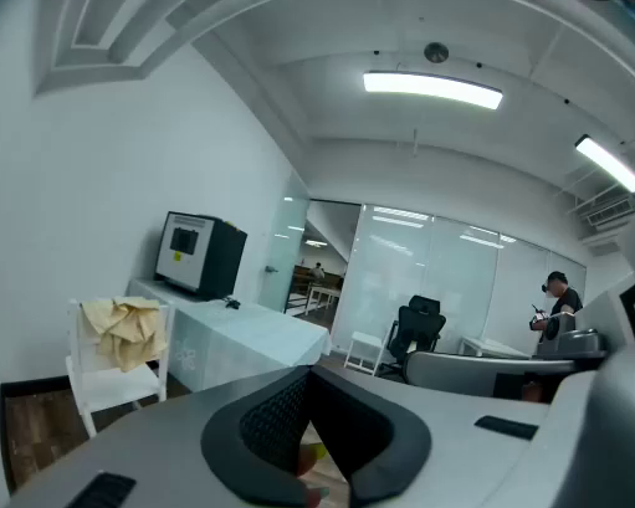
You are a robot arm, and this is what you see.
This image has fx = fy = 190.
the spot at (464,327) distance from lens: 219.2 centimetres
lens-to-spot at (194,144) distance: 118.6 centimetres
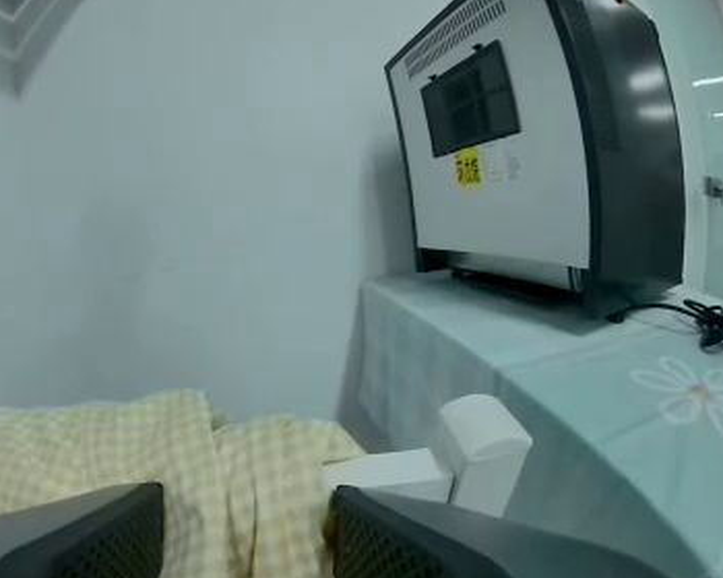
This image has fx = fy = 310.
the spot at (478,294) distance from lens: 61.3 centimetres
lens-to-spot at (327,294) distance: 86.3 centimetres
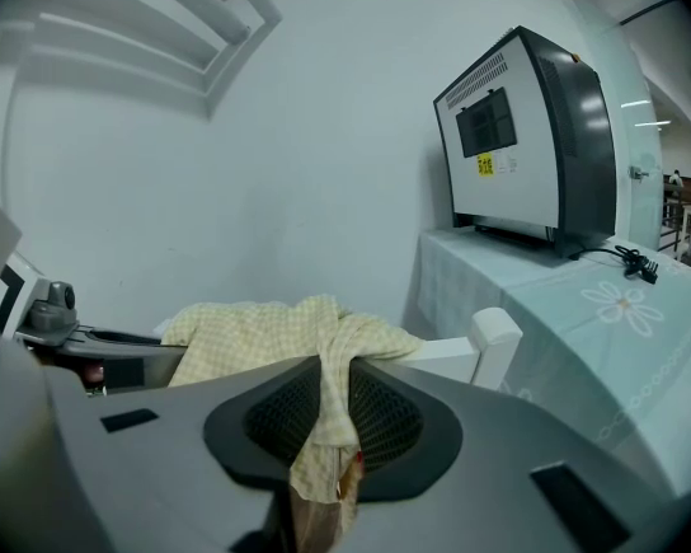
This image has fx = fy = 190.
the spot at (295,361) distance from lens: 10.2 centimetres
lens-to-spot at (243,356) distance: 11.9 centimetres
